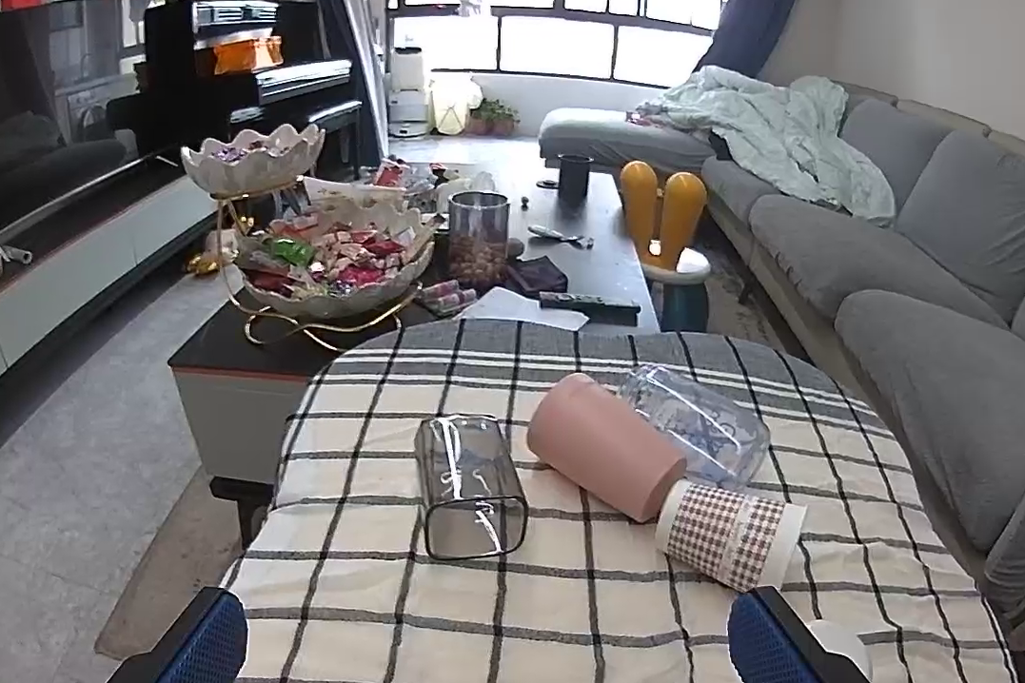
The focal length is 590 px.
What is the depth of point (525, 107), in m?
4.193
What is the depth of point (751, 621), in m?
0.098
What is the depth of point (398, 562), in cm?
38.6
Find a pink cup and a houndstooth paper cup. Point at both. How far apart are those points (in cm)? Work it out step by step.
Pink cup: pixel (586, 435), depth ≈ 41.6 cm
Houndstooth paper cup: pixel (734, 537), depth ≈ 34.4 cm
Offset in the image plane ≈ 10.7 cm
Depth offset = 41.6 − 34.4 = 7.2 cm
Straight-line distance = √(offset in the image plane² + depth offset²) = √(10.7² + 7.2²) = 12.9 cm
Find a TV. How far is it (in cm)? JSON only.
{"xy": [63, 66], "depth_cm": 132.3}
